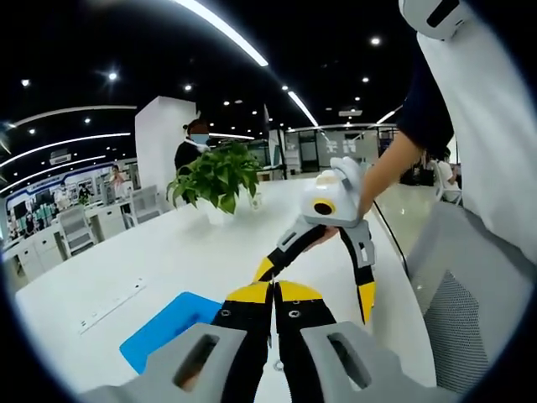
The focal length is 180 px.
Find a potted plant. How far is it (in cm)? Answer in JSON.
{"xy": [226, 168], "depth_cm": 58.2}
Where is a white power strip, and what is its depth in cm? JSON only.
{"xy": [138, 283], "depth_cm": 31.9}
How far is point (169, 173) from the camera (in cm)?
269.0
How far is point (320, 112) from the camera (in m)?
5.119
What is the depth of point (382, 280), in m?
0.272
